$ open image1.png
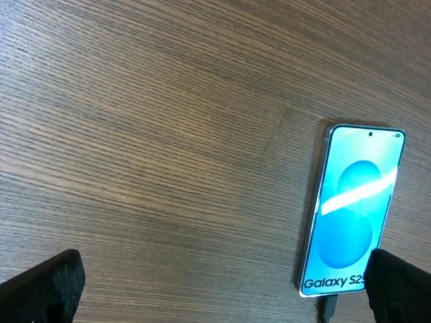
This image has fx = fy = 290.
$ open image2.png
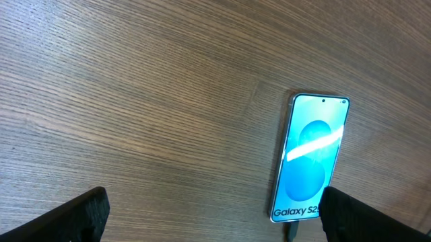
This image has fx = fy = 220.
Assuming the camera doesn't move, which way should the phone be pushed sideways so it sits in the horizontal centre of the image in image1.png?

left

